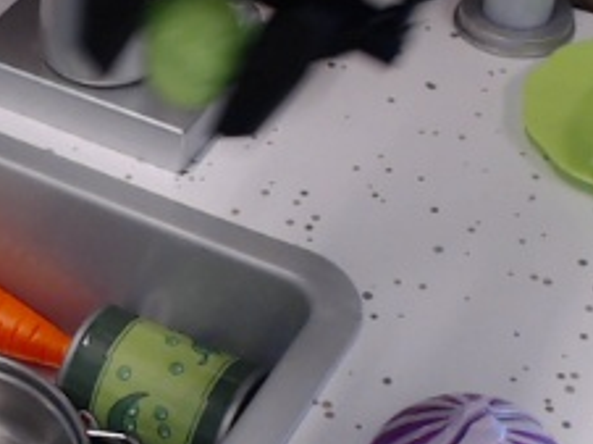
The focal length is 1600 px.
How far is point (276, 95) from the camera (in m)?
0.408
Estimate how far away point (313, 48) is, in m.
0.391
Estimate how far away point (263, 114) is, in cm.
41.4
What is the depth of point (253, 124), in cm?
41.9
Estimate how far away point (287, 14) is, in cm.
39.1
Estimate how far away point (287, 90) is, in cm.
40.5
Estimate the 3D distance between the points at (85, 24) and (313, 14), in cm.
6.4
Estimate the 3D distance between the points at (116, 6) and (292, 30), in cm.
4.7
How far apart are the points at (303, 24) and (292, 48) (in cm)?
0.8
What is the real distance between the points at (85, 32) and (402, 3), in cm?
8.4
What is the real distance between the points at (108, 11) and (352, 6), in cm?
6.2
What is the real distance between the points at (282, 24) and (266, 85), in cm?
2.0
